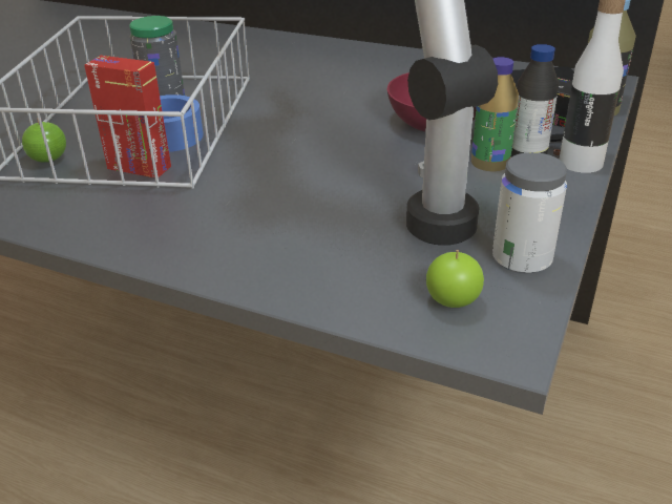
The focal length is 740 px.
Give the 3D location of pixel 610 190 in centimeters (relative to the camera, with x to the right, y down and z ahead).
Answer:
(57.2, -12.8, 155.1)

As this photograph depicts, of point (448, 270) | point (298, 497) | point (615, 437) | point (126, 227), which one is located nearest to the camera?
point (448, 270)

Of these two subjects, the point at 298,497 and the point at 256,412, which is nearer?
the point at 298,497

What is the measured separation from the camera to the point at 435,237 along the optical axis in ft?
2.892

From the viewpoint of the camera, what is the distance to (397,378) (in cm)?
162.0

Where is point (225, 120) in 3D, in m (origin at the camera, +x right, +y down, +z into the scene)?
(-0.177, -0.210, 1.174)

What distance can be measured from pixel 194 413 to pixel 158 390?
0.372 ft

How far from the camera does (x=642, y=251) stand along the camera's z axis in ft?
6.538

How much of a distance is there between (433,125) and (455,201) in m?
0.099

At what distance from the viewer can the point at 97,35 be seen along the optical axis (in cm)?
154.5

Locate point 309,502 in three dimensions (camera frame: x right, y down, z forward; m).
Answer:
(-0.050, 0.462, 1.363)

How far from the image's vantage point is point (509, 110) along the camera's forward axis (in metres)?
0.986

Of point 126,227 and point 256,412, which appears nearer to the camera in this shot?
point 126,227

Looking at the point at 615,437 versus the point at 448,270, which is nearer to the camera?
the point at 448,270

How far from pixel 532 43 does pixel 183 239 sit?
88.2cm

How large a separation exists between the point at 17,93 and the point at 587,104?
953mm

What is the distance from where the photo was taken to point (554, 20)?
4.635ft

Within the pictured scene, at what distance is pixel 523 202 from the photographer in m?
0.786

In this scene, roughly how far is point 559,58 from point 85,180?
933mm

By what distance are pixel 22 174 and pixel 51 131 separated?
7.6cm

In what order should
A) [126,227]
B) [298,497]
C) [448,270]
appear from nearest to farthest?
[448,270] → [126,227] → [298,497]

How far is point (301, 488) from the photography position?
1388mm

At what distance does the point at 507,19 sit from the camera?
1447 millimetres
